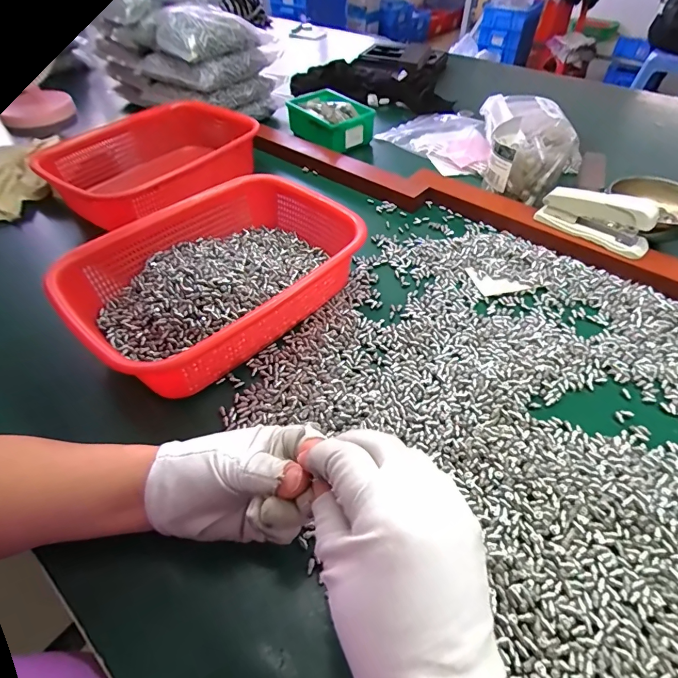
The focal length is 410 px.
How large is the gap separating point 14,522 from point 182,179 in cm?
41.6

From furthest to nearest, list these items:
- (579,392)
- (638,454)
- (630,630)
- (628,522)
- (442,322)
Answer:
(442,322), (579,392), (638,454), (628,522), (630,630)

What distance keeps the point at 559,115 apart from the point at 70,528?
0.806 m

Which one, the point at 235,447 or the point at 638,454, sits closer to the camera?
the point at 235,447

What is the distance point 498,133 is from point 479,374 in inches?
15.26

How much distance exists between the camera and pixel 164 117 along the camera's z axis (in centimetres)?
65.0

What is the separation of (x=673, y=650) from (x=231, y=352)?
1.193 ft

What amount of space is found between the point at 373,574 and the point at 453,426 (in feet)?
0.637

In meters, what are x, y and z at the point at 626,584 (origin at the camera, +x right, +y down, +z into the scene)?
(0.190, 0.162, 0.269)

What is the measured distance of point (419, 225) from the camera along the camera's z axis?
560mm

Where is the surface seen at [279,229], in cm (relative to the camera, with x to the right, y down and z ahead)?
(-7.7, -14.0, 52.3)

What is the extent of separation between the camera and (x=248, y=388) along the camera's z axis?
0.376 m

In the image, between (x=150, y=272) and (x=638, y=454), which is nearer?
(x=638, y=454)

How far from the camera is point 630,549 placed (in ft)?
0.924

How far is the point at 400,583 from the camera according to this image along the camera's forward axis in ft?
0.538

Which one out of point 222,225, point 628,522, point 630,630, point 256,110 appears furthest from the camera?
point 256,110

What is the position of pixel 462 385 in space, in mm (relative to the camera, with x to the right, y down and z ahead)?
(114, 43, 375)

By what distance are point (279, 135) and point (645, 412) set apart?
701mm

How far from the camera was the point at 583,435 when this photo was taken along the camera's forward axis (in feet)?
1.120

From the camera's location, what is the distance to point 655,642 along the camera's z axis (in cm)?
24.8

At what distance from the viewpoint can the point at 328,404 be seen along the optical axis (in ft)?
1.154

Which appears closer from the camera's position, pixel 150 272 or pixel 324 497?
pixel 324 497

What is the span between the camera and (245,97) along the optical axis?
0.732m
